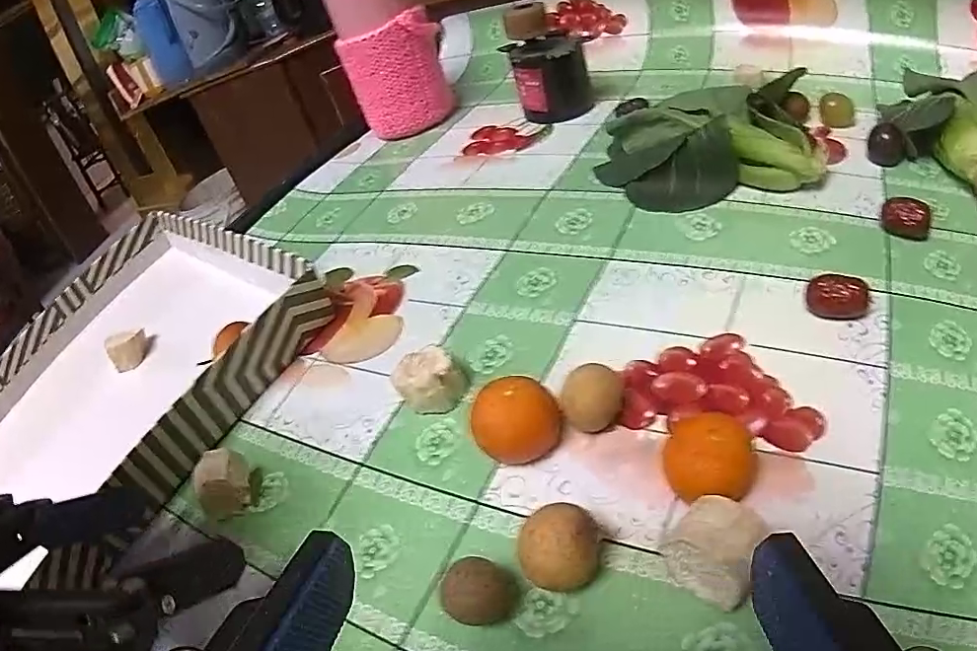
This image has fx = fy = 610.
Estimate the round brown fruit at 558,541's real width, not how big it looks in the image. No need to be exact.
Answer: 1 inch.
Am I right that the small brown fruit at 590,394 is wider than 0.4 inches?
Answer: Yes.
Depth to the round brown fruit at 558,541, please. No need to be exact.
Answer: 7 inches.
